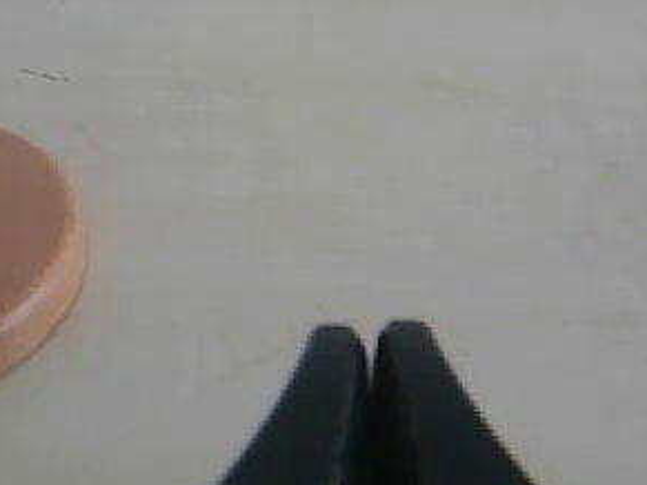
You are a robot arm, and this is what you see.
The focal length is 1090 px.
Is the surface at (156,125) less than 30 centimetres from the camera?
No.
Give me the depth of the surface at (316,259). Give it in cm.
38.3
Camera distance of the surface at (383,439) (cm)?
9.7
